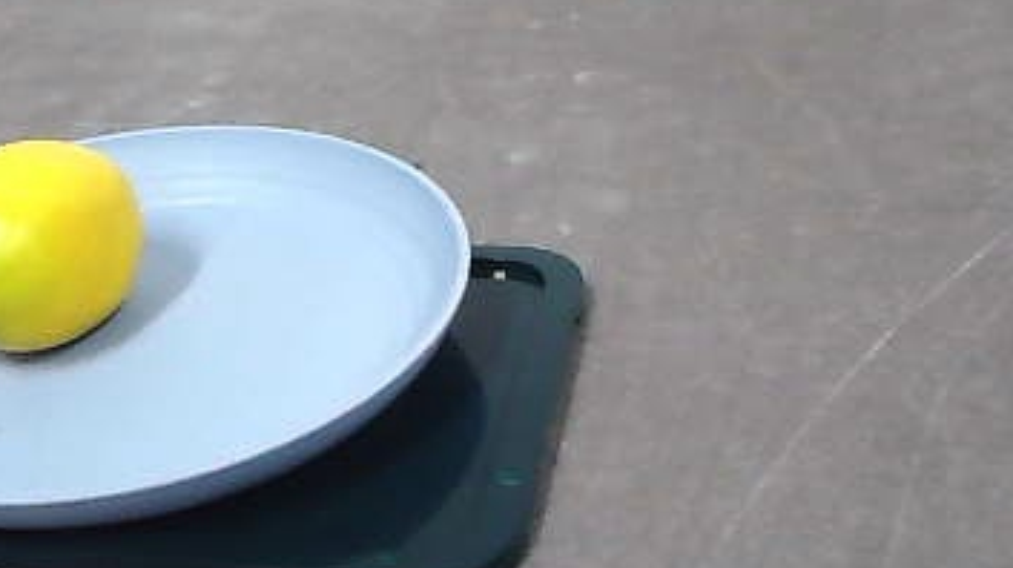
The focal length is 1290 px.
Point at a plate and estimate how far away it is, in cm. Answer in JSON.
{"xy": [305, 259], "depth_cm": 41.8}
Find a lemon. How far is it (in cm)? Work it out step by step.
Pixel: (33, 233)
Edges: (28, 142), (28, 351)
Apparent span = 351 - 142 = 209 px
Real span ~ 6.2 cm
Depth = focal length * real span / apparent span = 1290 * 6.2 / 209 = 38.3 cm
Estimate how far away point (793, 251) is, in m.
0.43
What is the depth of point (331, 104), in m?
0.56
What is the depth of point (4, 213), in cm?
35.7
